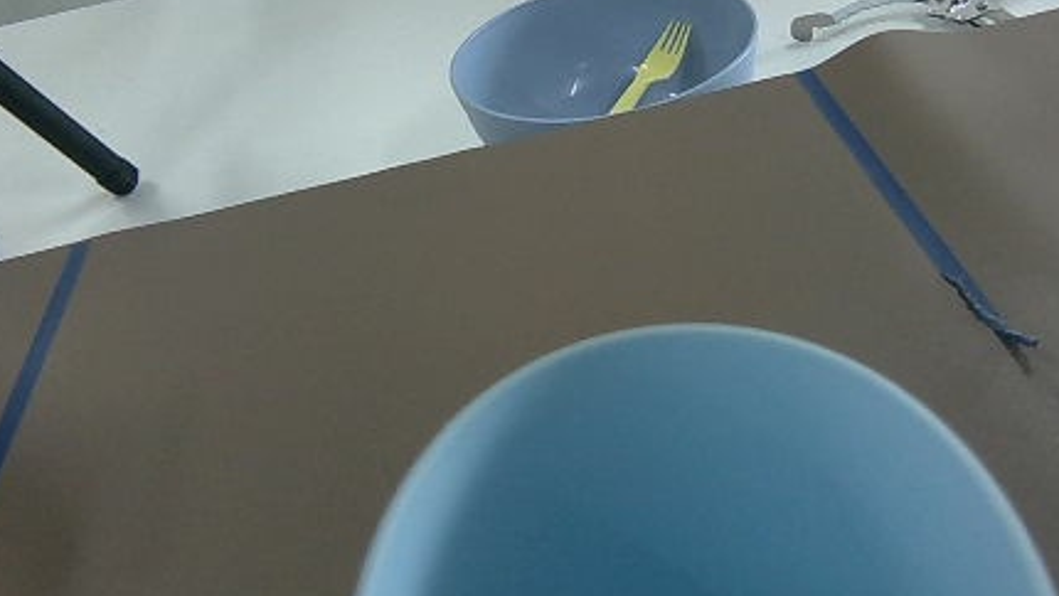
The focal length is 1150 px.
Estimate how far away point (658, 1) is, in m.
0.79
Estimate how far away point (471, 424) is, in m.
0.20
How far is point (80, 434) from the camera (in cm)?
47.5
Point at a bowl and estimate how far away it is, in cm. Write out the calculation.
Location: (550, 65)
Opposite edges: (454, 85), (753, 11)
Span in pixels = sqrt((753 - 454)^2 + (85 - 11)^2) = 308 px
True span: about 19.4 cm
Distance = focal length * true span / span in pixels = 1150 * 19.4 / 308 = 72.4 cm
